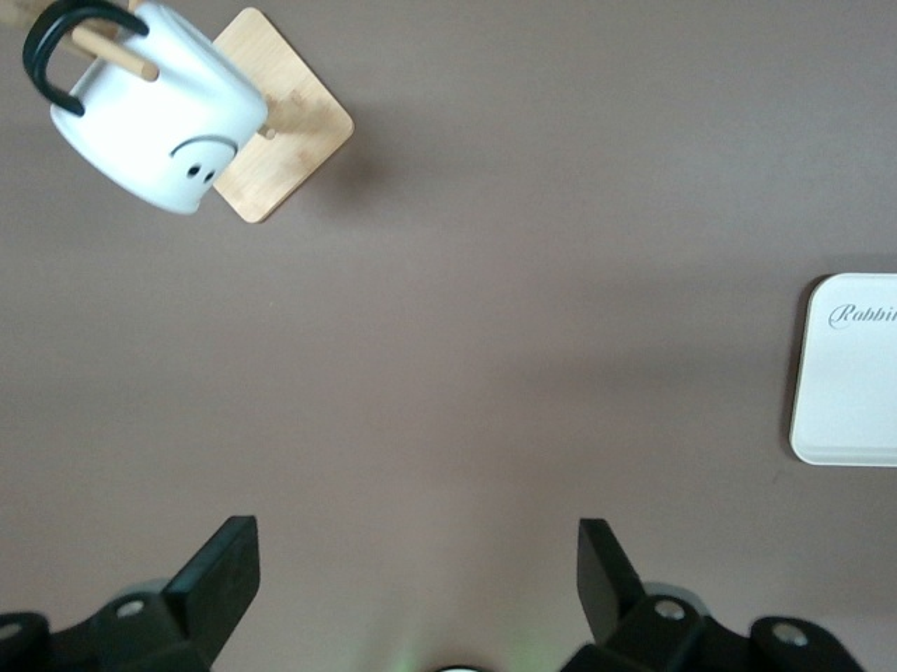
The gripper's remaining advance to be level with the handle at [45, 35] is 11.9 cm.
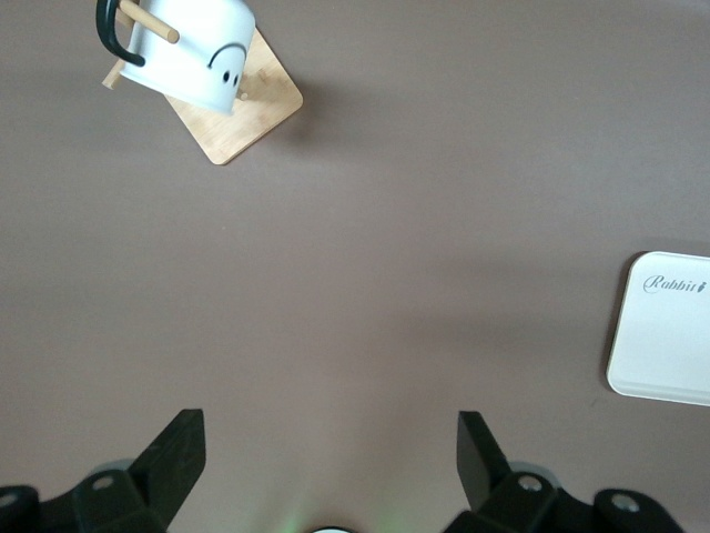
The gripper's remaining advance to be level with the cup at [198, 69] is 18.7 cm.
